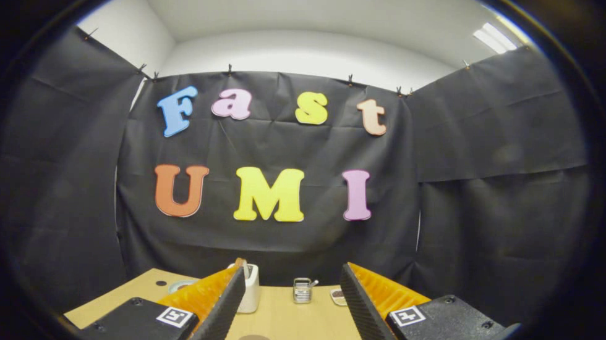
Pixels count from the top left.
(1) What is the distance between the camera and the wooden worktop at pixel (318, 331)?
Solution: The wooden worktop at pixel (318, 331) is at a depth of 442mm.
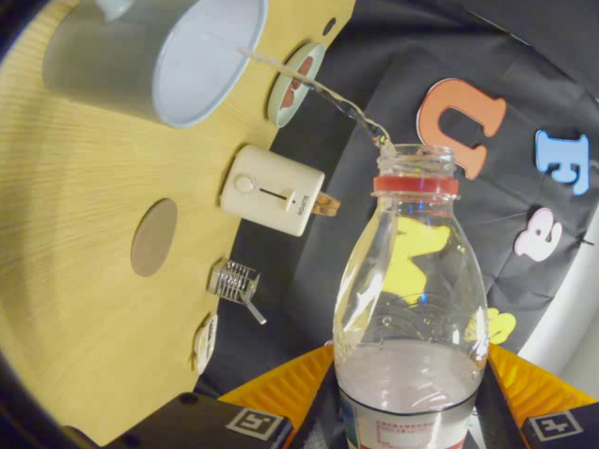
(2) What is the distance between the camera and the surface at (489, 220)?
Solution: The surface at (489, 220) is at a depth of 930mm.
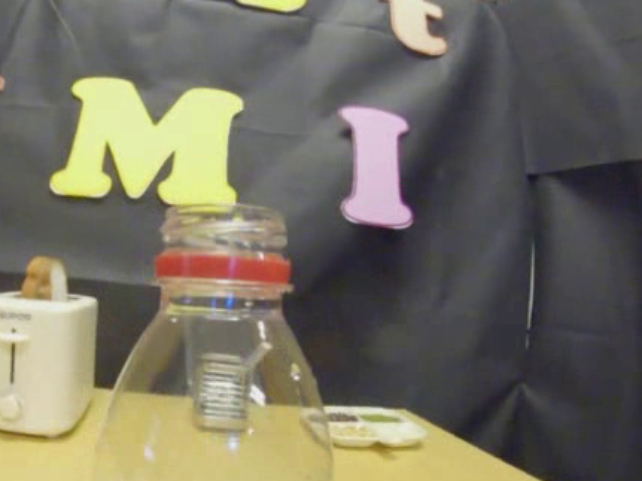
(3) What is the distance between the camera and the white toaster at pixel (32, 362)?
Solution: The white toaster at pixel (32, 362) is at a depth of 408mm.
